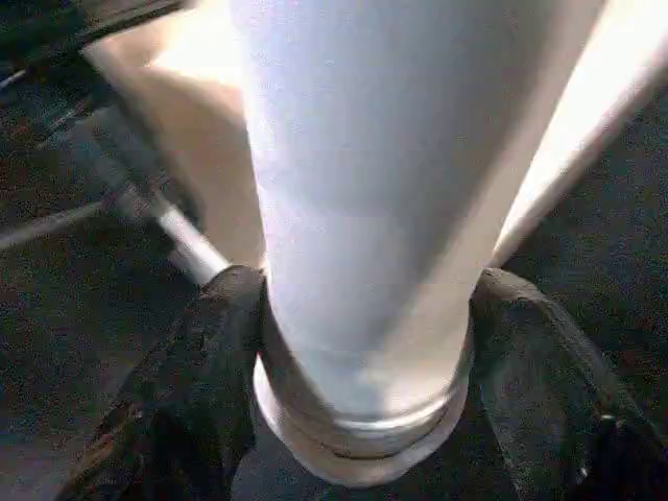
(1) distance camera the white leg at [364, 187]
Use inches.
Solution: 2.3
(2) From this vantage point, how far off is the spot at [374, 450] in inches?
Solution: 3.7
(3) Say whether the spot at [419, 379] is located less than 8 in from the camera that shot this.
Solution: Yes
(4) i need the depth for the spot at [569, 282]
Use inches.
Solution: 5.6
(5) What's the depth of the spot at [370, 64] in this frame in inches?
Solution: 1.8
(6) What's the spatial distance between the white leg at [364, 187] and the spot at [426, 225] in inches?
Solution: 0.5
